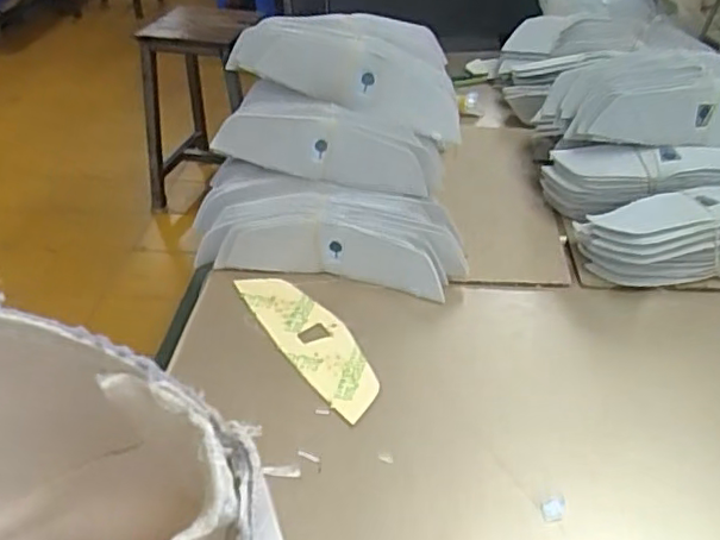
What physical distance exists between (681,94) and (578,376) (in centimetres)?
28.2

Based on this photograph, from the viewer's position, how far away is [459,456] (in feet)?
1.501

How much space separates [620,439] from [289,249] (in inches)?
12.01

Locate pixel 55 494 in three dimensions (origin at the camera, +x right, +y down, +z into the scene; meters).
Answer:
(-0.070, 0.052, 0.166)

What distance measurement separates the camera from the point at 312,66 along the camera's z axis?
0.623 m

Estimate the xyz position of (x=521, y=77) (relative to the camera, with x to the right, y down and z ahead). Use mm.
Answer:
(196, -233, 846)

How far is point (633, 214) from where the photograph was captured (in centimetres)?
59.4

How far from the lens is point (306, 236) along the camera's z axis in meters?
0.599

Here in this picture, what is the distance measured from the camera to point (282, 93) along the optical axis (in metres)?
0.643

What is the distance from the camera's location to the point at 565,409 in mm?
484

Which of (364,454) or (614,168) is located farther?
(614,168)

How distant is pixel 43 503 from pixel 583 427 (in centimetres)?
38.3

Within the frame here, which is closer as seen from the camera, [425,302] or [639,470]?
[639,470]

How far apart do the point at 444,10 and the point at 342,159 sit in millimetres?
575

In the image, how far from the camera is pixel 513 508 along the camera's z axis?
16.84 inches

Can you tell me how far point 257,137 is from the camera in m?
0.622

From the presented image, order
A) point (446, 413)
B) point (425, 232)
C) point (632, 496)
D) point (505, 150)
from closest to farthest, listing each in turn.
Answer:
point (632, 496), point (446, 413), point (425, 232), point (505, 150)

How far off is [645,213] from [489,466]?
0.278 m

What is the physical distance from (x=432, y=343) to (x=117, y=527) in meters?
0.394

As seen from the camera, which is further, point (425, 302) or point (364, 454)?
point (425, 302)

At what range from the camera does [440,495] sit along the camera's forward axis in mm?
439

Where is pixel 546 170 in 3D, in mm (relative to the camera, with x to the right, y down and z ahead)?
(179, -95, 665)

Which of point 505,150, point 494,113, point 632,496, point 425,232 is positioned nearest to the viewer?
point 632,496
